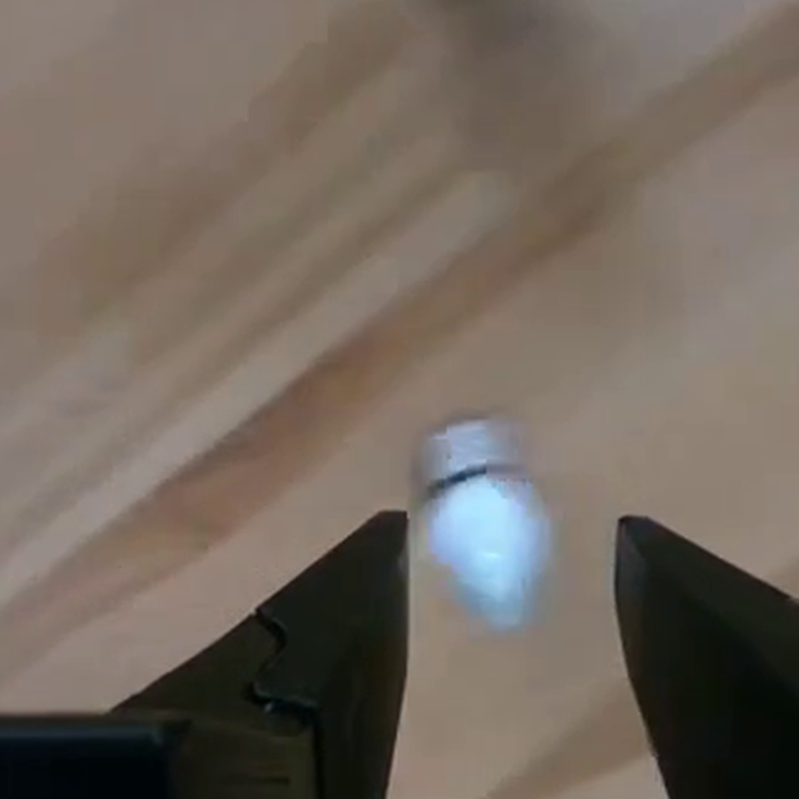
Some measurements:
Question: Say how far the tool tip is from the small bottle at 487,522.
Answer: 13 mm

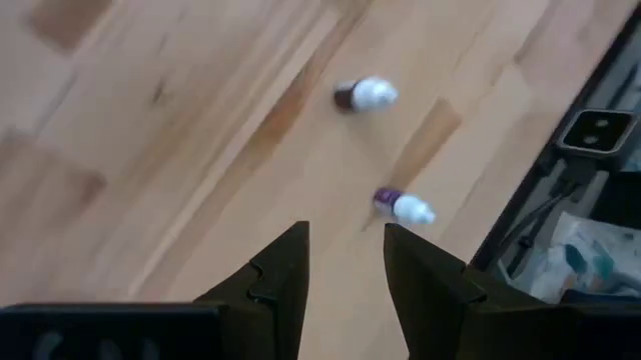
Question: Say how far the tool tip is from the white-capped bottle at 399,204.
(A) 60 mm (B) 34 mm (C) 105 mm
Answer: (C) 105 mm

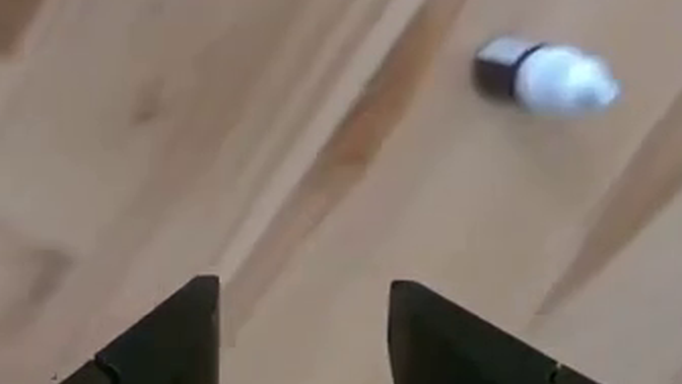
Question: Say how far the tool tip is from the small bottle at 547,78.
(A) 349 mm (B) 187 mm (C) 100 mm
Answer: (C) 100 mm

